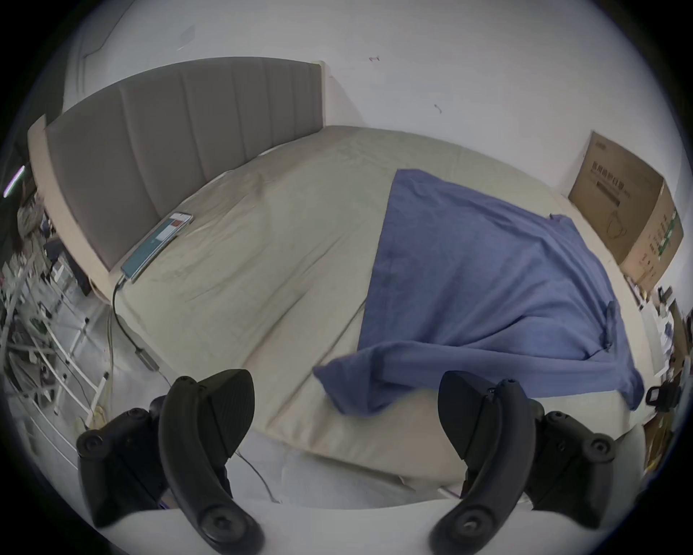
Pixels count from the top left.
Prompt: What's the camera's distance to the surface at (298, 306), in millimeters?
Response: Around 194mm.

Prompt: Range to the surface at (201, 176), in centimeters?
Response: Around 38cm.

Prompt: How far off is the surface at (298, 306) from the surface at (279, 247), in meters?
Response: Looks like 0.09m.

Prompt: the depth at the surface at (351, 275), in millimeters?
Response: It's about 221mm away.

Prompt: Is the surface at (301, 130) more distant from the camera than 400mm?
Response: Yes

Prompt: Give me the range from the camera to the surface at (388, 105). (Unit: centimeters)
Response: The depth is 77cm.

